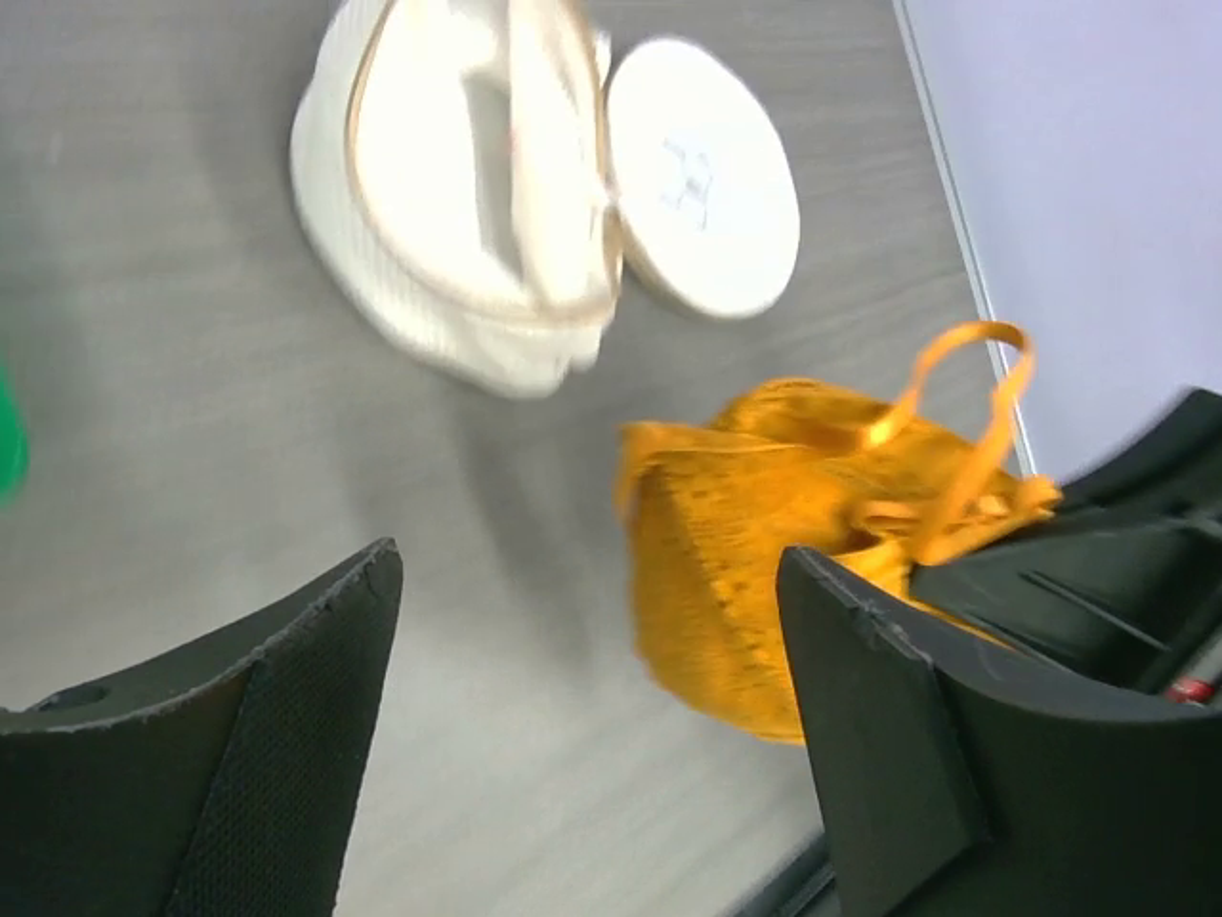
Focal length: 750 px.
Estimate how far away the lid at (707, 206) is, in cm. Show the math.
Actual size ≈ 16.2 cm
Edges: (674, 39), (730, 318)
Apparent size = sqrt((730 - 674)^2 + (318 - 39)^2) = 285 px
Distance from the camera = focal length * actual size / apparent size = 750 * 16.2 / 285 = 42.6 cm
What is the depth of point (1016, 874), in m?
0.069
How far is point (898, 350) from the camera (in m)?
0.537
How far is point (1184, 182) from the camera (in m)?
0.553
